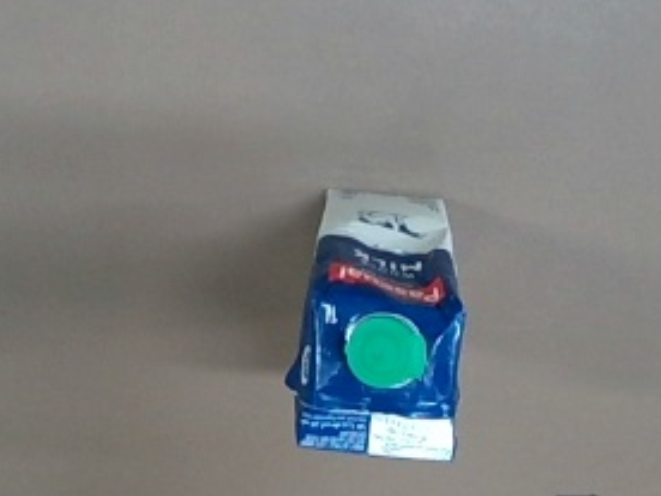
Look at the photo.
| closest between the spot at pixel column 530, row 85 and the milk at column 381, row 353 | milk at column 381, row 353 |
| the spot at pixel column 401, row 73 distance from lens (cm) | 57.5 |
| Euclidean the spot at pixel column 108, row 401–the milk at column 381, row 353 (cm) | 29.1 |
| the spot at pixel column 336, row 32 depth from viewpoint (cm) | 57.0 |
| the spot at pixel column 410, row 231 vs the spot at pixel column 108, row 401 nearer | spot at pixel column 410, row 231 |
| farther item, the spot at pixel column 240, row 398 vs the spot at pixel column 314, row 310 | spot at pixel column 240, row 398 |
